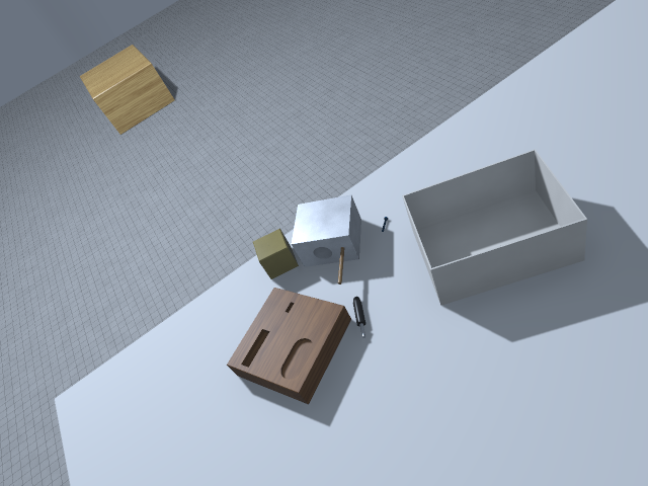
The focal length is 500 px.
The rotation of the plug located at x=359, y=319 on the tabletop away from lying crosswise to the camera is 83 degrees.
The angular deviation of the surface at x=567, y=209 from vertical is 0 degrees.
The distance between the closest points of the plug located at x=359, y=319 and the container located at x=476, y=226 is 84 mm.
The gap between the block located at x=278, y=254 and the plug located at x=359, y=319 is 103 mm.
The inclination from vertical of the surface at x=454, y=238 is 90 degrees.
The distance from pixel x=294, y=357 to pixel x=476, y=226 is 268 mm.
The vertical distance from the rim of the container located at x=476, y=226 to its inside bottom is 65 mm.
